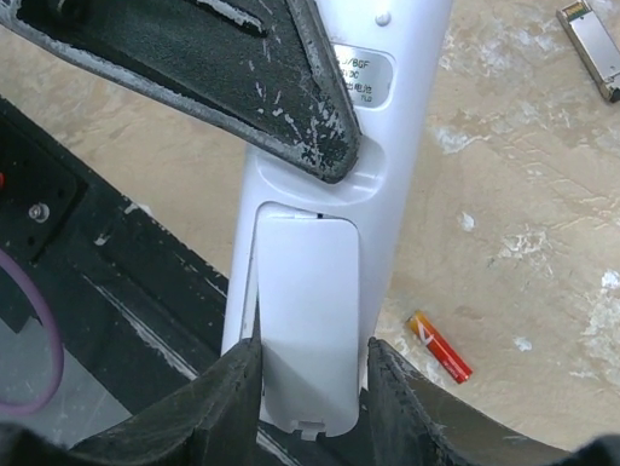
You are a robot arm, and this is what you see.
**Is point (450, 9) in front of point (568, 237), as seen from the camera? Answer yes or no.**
Yes

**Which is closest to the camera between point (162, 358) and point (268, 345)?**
point (268, 345)

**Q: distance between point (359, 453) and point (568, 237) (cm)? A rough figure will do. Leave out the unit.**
16

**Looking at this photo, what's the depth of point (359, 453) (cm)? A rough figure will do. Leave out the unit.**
29

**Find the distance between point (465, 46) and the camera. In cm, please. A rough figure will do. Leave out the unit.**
30

